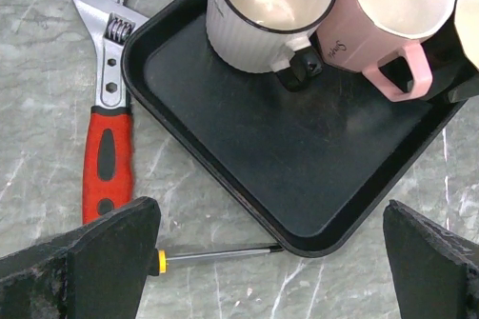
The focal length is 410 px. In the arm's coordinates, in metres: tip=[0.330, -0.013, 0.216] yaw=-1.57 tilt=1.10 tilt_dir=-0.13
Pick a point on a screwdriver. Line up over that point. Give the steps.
Screwdriver: pixel (207, 257)
Where the gripper would land: (216, 223)
Offset right in the image ≈ -0.006 m
Offset up in the image ≈ -0.028 m
Image right, in the arm's axes = (cos(yaw), sin(yaw)) = (cos(-1.57), sin(-1.57)) = (0.001, -1.000)
Image up, in the arm's axes = (-sin(yaw), cos(yaw)) = (1.000, 0.001)
Move = offset right × image right + offset up × image up = -0.006 × (0.001, -1.000) + (-0.028) × (1.000, 0.001) = (-0.028, 0.006) m
Target = tip + move = (0.330, -0.013) + (-0.028, 0.006) = (0.302, -0.007) m
Distance to move = √((-0.028)² + 0.006²) = 0.029 m
Already lined up (within 0.02 m)? 0.029 ≥ 0.02, so no
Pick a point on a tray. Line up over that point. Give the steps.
Tray: pixel (310, 150)
Where the gripper would land: (216, 223)
Offset right in the image ≈ 0.081 m
Offset up in the image ≈ 0.066 m
Image right, in the arm's axes = (cos(yaw), sin(yaw)) = (cos(-1.57), sin(-1.57)) = (0.001, -1.000)
Image up, in the arm's axes = (-sin(yaw), cos(yaw)) = (1.000, 0.001)
Move = offset right × image right + offset up × image up = 0.081 × (0.001, -1.000) + 0.066 × (1.000, 0.001) = (0.066, -0.081) m
Target = tip + move = (0.330, -0.013) + (0.066, -0.081) = (0.396, -0.094) m
Distance to move = √(0.066² + (-0.081)²) = 0.104 m
Already lined up (within 0.02 m)? 0.104 ≥ 0.02, so no
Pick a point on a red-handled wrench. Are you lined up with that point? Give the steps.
Red-handled wrench: pixel (110, 21)
Where the gripper would land: (216, 223)
Offset right in the image ≈ -0.094 m
Offset up in the image ≈ 0.157 m
Image right, in the arm's axes = (cos(yaw), sin(yaw)) = (cos(-1.57), sin(-1.57)) = (0.001, -1.000)
Image up, in the arm's axes = (-sin(yaw), cos(yaw)) = (1.000, 0.001)
Move = offset right × image right + offset up × image up = -0.094 × (0.001, -1.000) + 0.157 × (1.000, 0.001) = (0.157, 0.094) m
Target = tip + move = (0.330, -0.013) + (0.157, 0.094) = (0.487, 0.081) m
Distance to move = √(0.157² + 0.094²) = 0.183 m
Lined up (within 0.02 m)? 0.183 ≥ 0.02, so no
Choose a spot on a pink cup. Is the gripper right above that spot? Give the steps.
Pink cup: pixel (394, 5)
Where the gripper would land: (216, 223)
Offset right in the image ≈ 0.113 m
Offset up in the image ≈ 0.157 m
Image right, in the arm's axes = (cos(yaw), sin(yaw)) = (cos(-1.57), sin(-1.57)) = (0.001, -1.000)
Image up, in the arm's axes = (-sin(yaw), cos(yaw)) = (1.000, 0.001)
Move = offset right × image right + offset up × image up = 0.113 × (0.001, -1.000) + 0.157 × (1.000, 0.001) = (0.157, -0.113) m
Target = tip + move = (0.330, -0.013) + (0.157, -0.113) = (0.487, -0.126) m
Distance to move = √(0.157² + (-0.113)²) = 0.193 m
Lined up (within 0.02 m)? 0.193 ≥ 0.02, so no
